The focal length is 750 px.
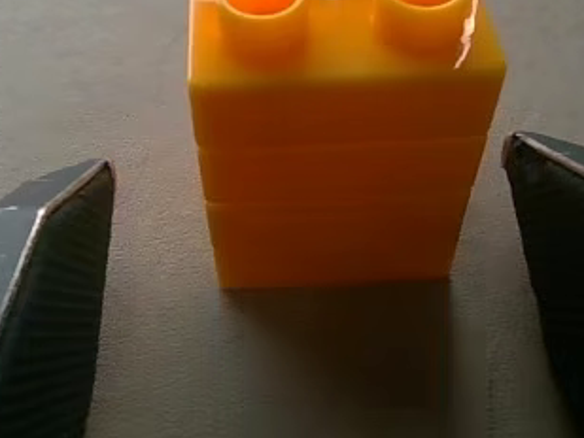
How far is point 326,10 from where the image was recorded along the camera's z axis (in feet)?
0.27

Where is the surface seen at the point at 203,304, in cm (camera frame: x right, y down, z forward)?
(-1.2, 1.1, 9.8)

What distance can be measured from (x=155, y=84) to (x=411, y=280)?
0.169ft

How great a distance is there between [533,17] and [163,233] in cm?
7.3

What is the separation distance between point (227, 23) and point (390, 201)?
0.101 ft

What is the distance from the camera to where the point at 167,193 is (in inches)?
4.15

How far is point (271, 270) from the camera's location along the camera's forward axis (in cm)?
9.9

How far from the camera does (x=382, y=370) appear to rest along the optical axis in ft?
0.30

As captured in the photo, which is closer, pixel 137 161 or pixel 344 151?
pixel 344 151

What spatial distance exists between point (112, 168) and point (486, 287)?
0.170 ft

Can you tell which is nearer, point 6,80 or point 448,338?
point 448,338

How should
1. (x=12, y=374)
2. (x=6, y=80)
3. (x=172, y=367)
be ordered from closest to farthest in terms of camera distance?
(x=12, y=374), (x=172, y=367), (x=6, y=80)

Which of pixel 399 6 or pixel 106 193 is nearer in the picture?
pixel 399 6

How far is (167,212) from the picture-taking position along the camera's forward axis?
0.341 feet

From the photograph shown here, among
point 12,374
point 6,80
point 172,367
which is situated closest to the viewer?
point 12,374

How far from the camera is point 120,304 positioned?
9.8cm

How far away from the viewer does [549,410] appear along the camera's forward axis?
0.289 feet

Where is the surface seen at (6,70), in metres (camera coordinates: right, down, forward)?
(-0.049, -0.025, 0.123)

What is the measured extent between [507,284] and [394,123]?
31mm

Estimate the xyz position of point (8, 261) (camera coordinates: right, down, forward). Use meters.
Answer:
(-0.029, 0.004, 0.076)

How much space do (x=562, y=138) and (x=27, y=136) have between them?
3.11 inches

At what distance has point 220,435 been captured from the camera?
0.09 meters

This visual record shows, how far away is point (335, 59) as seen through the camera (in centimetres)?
7.6
